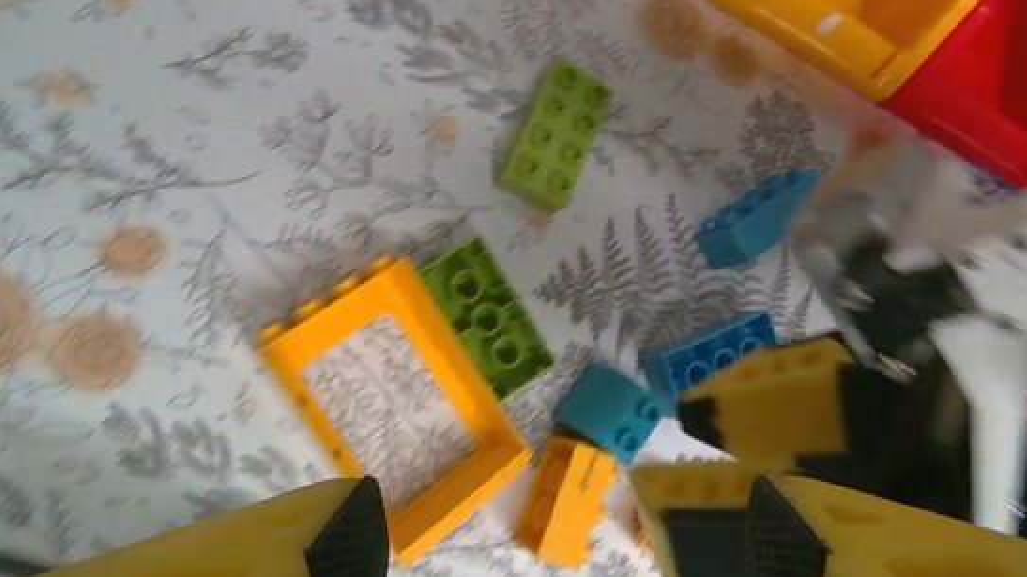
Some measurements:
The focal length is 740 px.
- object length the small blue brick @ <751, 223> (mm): 65
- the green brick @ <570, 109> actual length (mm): 66
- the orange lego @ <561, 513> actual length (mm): 48
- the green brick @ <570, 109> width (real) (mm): 31
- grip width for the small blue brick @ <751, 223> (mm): 26
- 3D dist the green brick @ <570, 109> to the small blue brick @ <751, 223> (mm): 101
